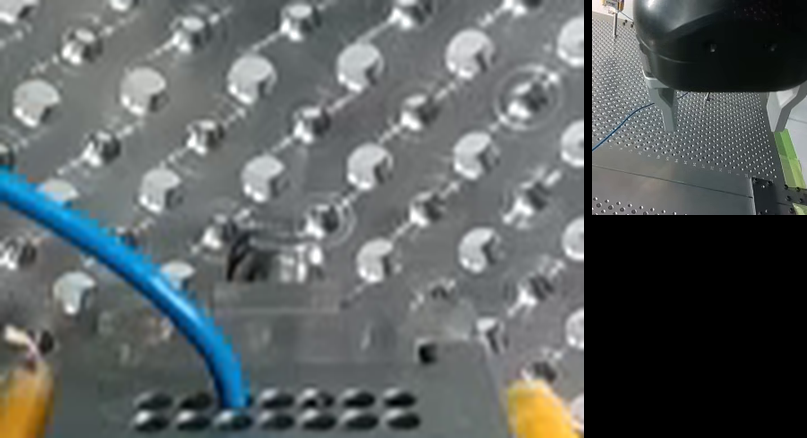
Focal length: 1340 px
Need depth of the surface at (46,270) from the camera. (Unit: cm)

26.1 cm

What distance separates the surface at (438,113) from the camera, in cm?

24.9 cm

Range to the surface at (483,113), in cm?

24.9 cm

